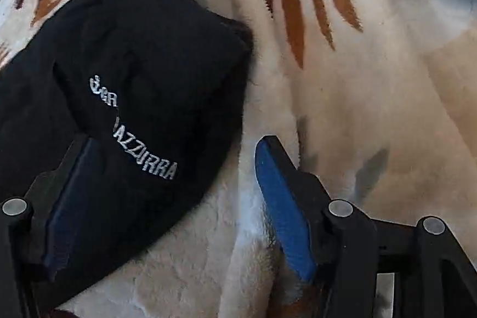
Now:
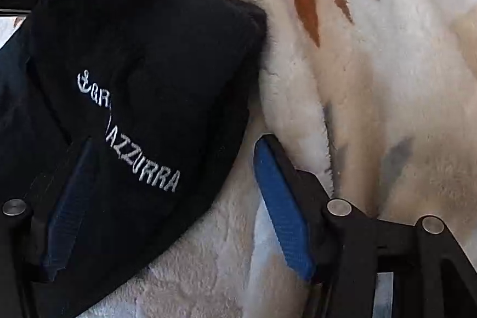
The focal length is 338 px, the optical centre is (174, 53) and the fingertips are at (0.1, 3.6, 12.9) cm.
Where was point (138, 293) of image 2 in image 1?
[136, 273]
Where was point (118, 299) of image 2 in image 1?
[118, 279]
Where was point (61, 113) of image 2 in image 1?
[87, 109]
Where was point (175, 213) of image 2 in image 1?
[171, 203]
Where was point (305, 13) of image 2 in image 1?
[293, 37]
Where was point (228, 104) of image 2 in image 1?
[217, 109]
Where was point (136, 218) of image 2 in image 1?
[136, 207]
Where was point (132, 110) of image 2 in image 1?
[135, 111]
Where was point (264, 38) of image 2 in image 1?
[250, 53]
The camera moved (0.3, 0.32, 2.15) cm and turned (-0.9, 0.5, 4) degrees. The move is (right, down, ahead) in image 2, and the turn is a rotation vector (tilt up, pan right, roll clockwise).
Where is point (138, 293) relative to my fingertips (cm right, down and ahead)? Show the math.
In image 1: (136, 273)
Lens distortion: too large to triangulate
Depth by eye ≈ 11.2 cm
Right of the camera ≈ -1.5 cm
Down from the camera ≈ 9.8 cm
Offset = (right, down, depth) − fingertips = (-1.5, 9.8, 11.2) − (0.1, 3.6, 12.9) = (-1.6, 6.2, -1.7) cm
Between the fingers? no
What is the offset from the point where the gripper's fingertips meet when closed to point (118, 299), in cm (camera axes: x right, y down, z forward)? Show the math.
In image 1: (118, 279)
Lens distortion: too large to triangulate
Depth by eye ≈ 11.4 cm
Right of the camera ≈ -2.4 cm
Down from the camera ≈ 10.5 cm
Offset = (right, down, depth) − fingertips = (-2.4, 10.5, 11.4) − (0.1, 3.6, 12.9) = (-2.5, 6.9, -1.5) cm
Between the fingers? no
